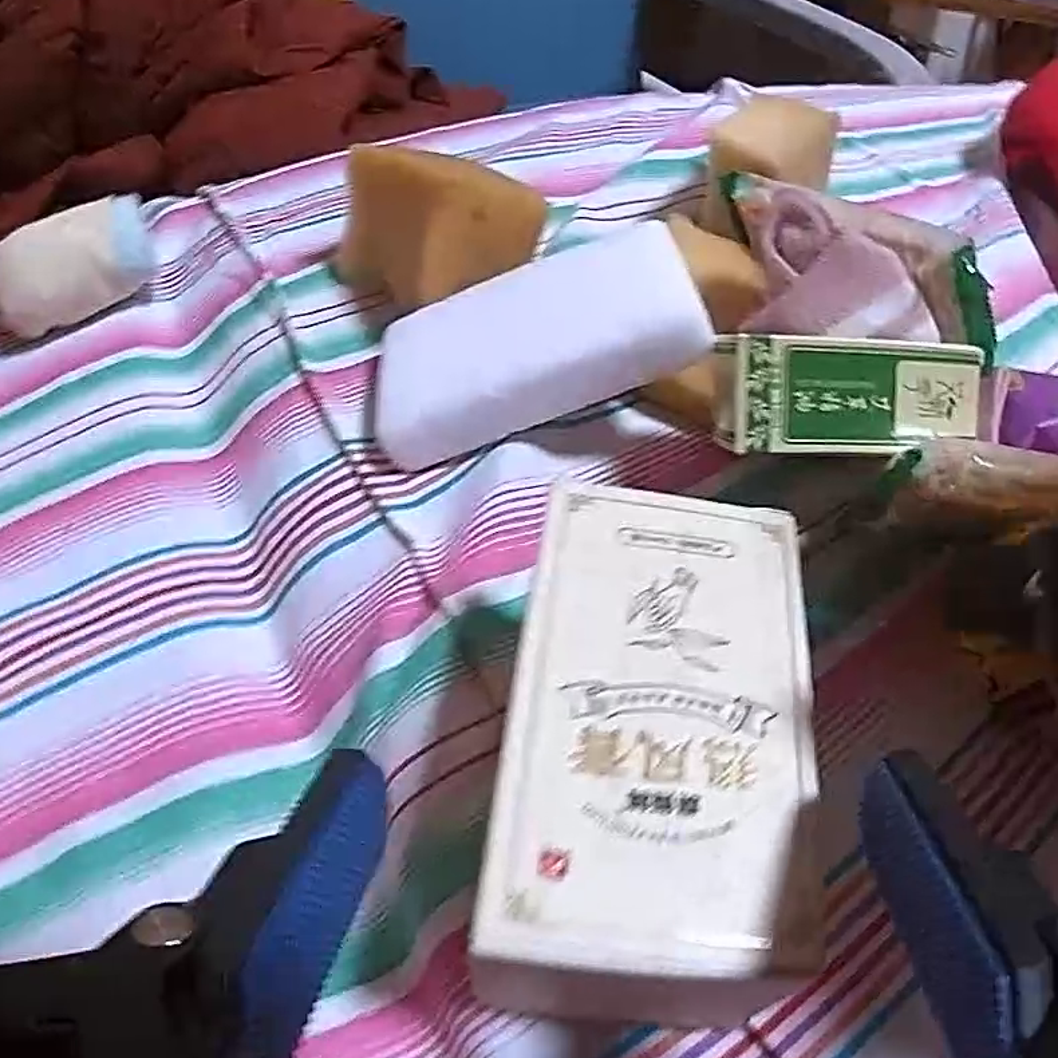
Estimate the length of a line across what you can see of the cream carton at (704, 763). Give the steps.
Physical size ~ 5.0 cm
Edge pixels: (499, 744), (817, 774)
Size in the image = sqrt((817 - 499)**2 + (774 - 744)**2) = 319 px
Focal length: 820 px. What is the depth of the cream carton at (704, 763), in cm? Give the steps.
Distance from the camera = focal length * physical size / size in the image = 820 * 5.0 / 319 = 12.9 cm
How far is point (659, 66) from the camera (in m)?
1.031
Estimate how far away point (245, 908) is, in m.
0.076
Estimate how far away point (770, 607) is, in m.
0.147
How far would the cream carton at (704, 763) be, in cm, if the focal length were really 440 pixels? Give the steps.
Distance from the camera = focal length * physical size / size in the image = 440 * 5.0 / 319 = 6.9 cm
